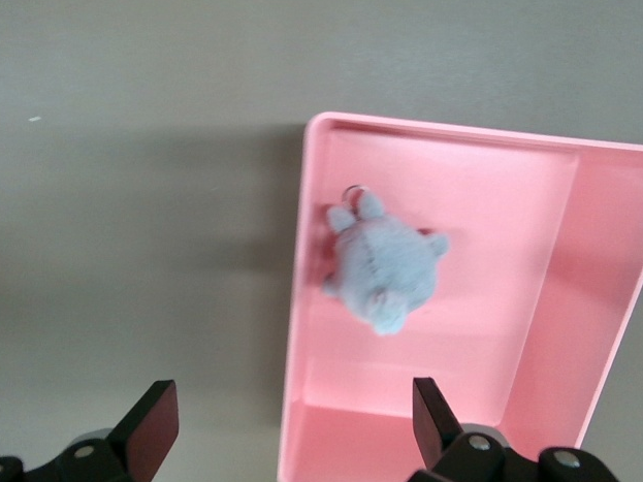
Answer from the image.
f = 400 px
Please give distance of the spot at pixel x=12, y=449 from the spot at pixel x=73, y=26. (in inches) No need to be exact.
19
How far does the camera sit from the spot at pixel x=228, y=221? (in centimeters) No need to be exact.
38
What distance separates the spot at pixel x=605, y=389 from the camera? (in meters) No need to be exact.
0.41
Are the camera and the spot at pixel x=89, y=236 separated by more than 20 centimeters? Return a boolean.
true
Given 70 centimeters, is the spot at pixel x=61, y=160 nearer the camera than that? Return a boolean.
true
